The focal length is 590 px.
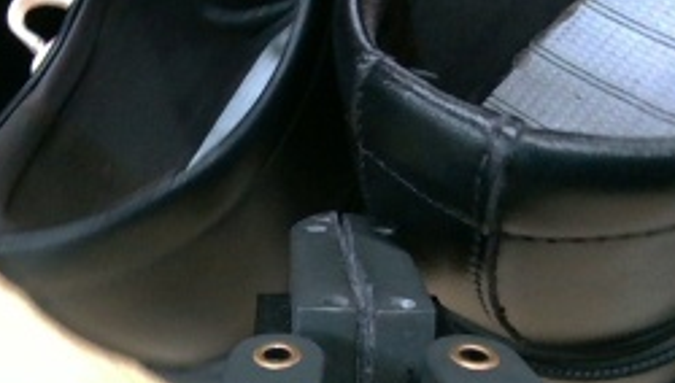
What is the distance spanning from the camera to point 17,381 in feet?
1.06

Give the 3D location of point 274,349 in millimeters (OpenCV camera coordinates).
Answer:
(-8, 20, 73)

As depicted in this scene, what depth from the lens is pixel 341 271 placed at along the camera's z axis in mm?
90

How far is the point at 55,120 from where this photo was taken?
15.1cm

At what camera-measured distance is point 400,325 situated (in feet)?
0.26

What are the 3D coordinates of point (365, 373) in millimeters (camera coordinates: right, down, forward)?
(4, 25, 81)

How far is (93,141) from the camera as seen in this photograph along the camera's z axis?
0.525ft

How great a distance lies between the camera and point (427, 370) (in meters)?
0.07

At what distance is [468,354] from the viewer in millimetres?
75

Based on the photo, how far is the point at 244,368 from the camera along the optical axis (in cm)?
6.9

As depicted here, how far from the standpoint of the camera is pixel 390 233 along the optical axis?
4.08 inches
